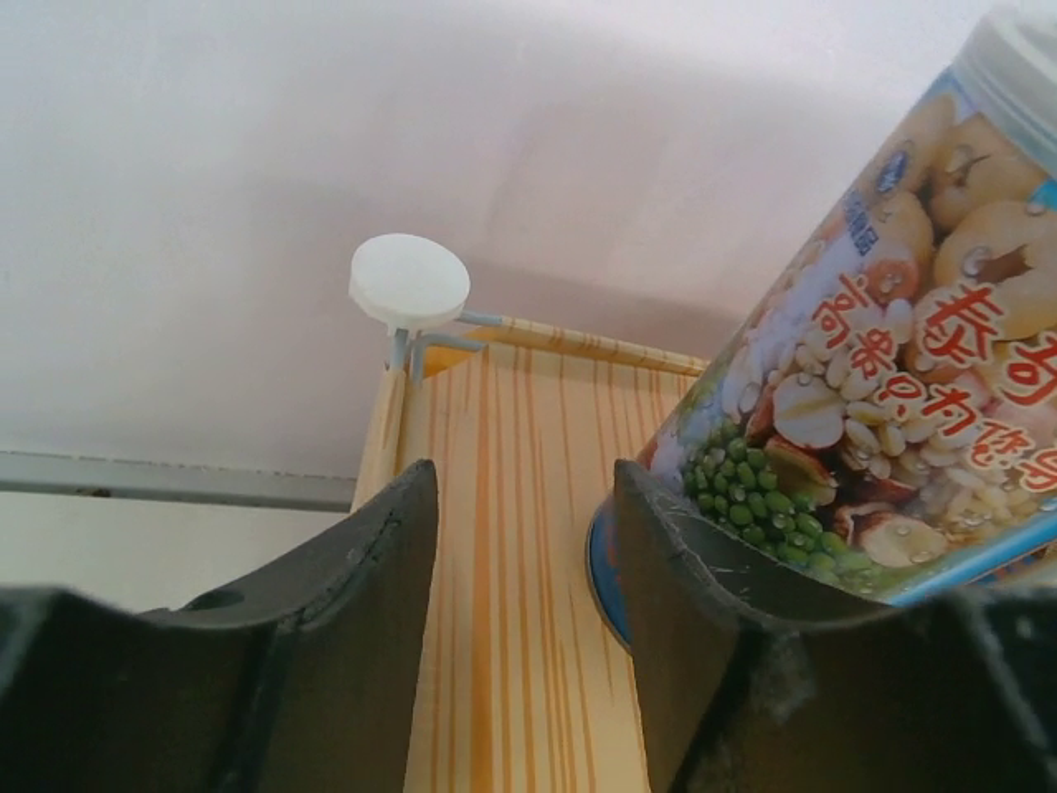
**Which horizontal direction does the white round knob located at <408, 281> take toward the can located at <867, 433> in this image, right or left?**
right

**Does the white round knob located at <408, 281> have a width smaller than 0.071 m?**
Yes.

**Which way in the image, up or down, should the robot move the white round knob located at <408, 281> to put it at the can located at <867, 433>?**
down

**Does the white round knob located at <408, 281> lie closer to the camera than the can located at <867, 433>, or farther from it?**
farther

